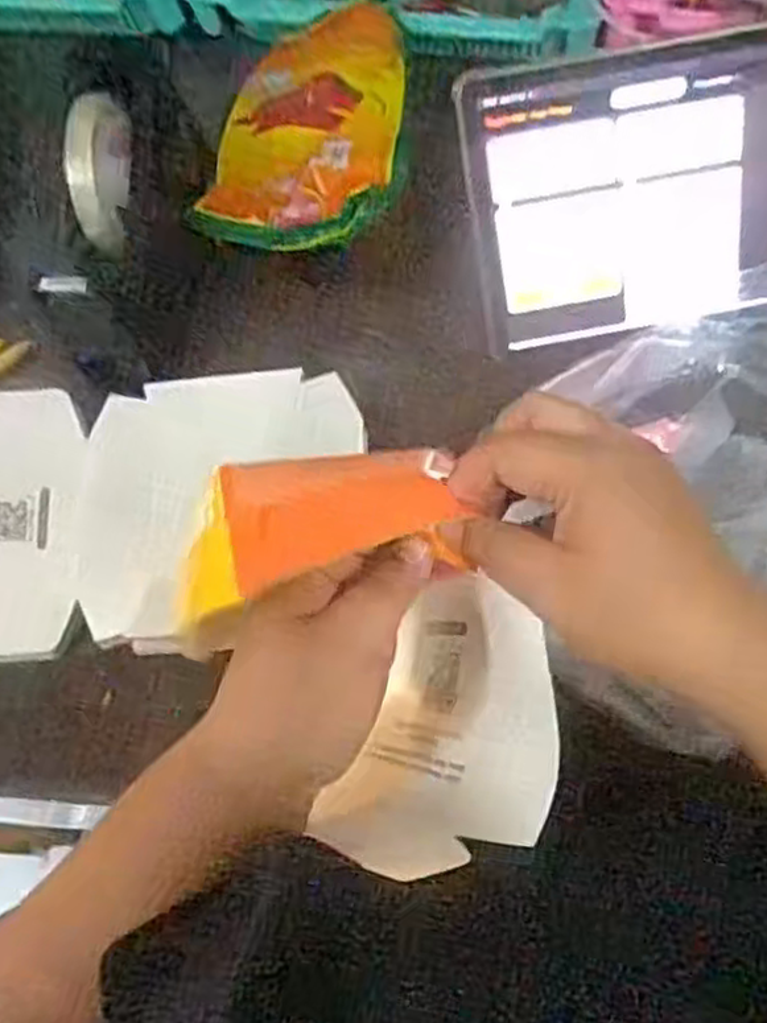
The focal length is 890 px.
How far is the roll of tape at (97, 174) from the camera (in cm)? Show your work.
Opposite edges: (97, 91), (97, 251)
Real span ≈ 10.0 cm
Apparent span = 251 - 91 = 160 px
Distance = focal length × real span / apparent span = 890 × 10.0 / 160 = 55.6 cm
